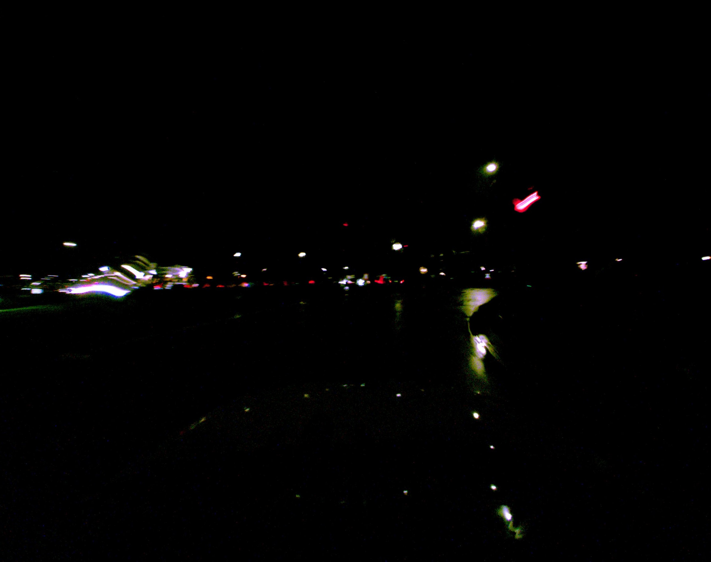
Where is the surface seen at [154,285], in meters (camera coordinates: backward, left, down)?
(-57.66, 44.63, 1.22)

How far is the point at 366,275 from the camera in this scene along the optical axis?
45695mm

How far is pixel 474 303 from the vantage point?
47.4 feet

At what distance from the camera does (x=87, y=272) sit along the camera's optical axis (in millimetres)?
35118

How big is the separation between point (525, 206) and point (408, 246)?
4097cm

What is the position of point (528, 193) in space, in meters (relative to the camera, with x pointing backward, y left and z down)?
(-4.96, -3.12, -1.58)

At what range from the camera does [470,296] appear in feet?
59.4

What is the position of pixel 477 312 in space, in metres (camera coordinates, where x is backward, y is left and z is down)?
(-9.82, -4.32, 1.22)

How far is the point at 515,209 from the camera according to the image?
510 centimetres

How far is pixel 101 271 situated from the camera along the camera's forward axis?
1416 inches

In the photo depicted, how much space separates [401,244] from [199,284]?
5016 centimetres

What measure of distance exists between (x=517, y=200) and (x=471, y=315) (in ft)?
19.1

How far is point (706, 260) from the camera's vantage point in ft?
24.6

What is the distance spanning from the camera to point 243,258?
27.3 m

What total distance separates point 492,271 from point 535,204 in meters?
44.8

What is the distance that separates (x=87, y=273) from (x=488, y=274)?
5875 cm

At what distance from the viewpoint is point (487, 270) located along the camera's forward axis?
45497 mm
